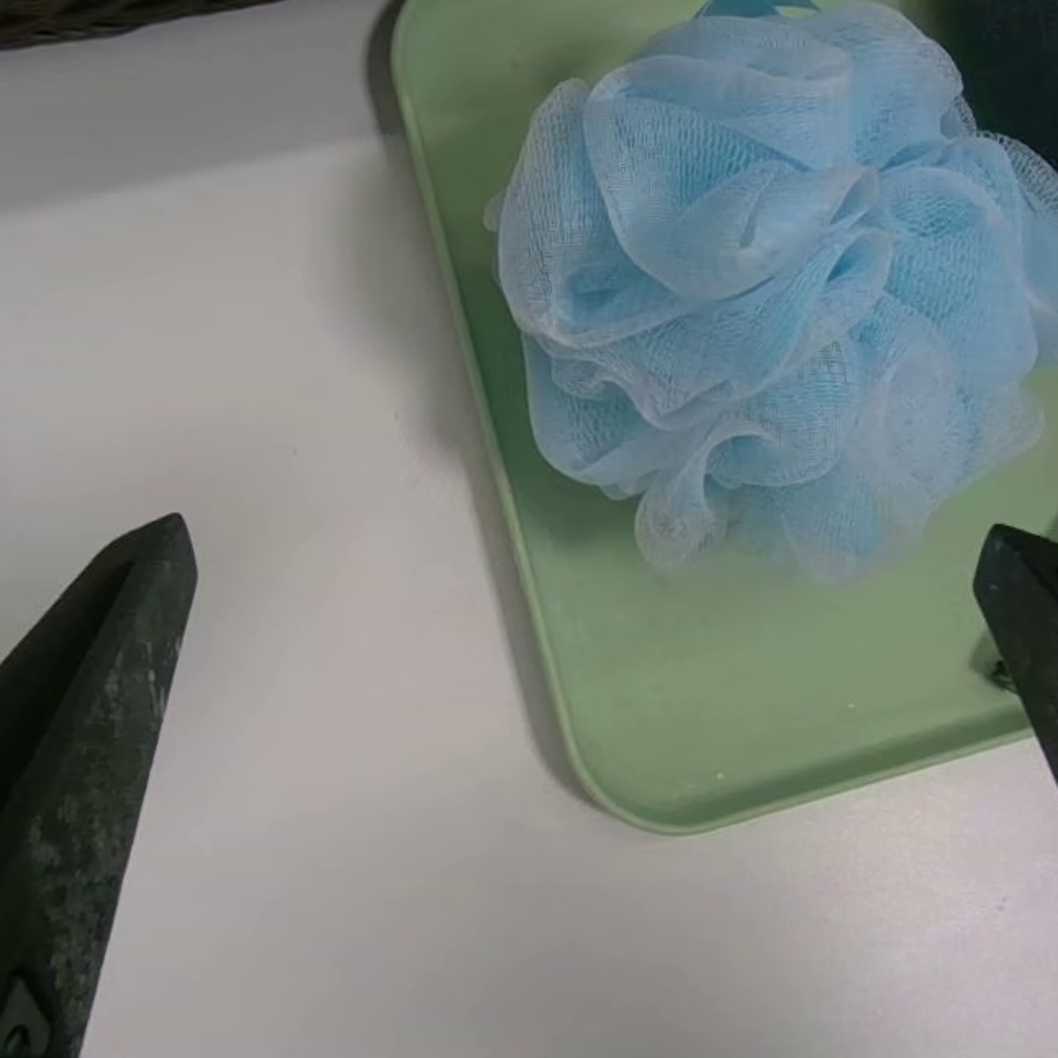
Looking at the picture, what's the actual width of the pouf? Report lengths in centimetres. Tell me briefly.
Around 13.4 centimeters across.
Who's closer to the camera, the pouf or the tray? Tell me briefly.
It looks like the pouf is nearer.
